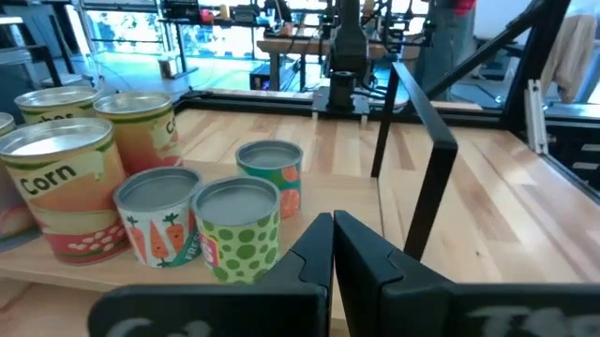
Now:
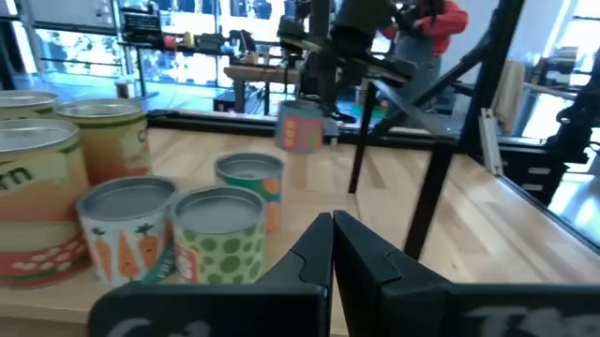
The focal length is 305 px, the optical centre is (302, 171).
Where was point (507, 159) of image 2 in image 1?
[556, 135]
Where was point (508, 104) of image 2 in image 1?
[572, 67]
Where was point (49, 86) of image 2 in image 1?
[100, 66]
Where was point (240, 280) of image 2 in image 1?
[257, 265]
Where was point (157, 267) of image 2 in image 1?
[185, 250]
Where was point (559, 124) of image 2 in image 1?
out of view
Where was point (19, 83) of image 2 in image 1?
[76, 64]
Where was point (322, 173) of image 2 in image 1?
[349, 153]
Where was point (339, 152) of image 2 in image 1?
[369, 130]
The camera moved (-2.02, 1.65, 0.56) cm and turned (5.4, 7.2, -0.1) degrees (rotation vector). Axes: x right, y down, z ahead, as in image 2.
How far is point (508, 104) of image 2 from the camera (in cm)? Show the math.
Match in image 1: (572, 67)
Lens distortion: small
Corrected for the turn = (572, 67) rotated by (-5.4, -7.2, 0.1) degrees = (505, 107)
Parallax in x = 505 - 508 = -3 px, too small to triangulate
Depth ≈ 279.9 cm
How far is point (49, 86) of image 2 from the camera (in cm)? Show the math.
Match in image 1: (100, 66)
Lens distortion: small
Corrected for the turn = (100, 66) rotated by (-5.4, -7.2, 0.1) degrees = (47, 88)
Parallax in x = 47 - 49 = -2 px, too small to triangulate
Depth ≈ 331.1 cm
